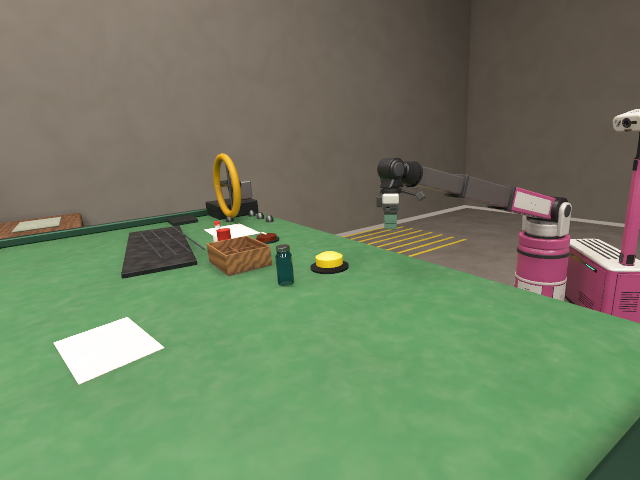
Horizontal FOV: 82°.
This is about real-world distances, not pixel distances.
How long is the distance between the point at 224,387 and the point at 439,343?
471mm

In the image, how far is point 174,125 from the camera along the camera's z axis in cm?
392.5

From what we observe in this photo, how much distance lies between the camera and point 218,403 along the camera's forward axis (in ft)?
2.220

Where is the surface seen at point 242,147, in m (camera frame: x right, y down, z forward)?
(-0.926, -1.105, 4.374)

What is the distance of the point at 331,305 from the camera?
41.39 inches

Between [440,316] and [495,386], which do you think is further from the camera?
[440,316]

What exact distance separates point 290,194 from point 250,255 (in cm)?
352.1

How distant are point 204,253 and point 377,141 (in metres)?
4.332

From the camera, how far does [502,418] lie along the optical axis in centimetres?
59.6

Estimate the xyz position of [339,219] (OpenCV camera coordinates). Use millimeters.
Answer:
(285, -300, 5354)

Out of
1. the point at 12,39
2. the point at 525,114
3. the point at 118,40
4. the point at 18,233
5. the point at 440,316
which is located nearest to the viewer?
the point at 440,316

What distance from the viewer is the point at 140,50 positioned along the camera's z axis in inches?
143.10

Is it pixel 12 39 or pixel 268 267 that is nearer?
pixel 268 267

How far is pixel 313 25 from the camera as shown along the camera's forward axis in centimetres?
458.8

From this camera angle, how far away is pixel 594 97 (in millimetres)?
4883

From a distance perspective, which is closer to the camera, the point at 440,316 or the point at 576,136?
the point at 440,316

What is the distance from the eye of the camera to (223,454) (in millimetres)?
563

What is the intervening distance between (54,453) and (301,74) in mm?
4711

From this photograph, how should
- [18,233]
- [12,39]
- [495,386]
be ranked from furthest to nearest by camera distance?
[12,39], [18,233], [495,386]

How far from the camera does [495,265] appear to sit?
3681mm

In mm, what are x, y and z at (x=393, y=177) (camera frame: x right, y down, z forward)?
(240, -204, 1194)

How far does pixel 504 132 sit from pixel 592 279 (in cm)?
499.7

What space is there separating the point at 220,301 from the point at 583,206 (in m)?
5.826
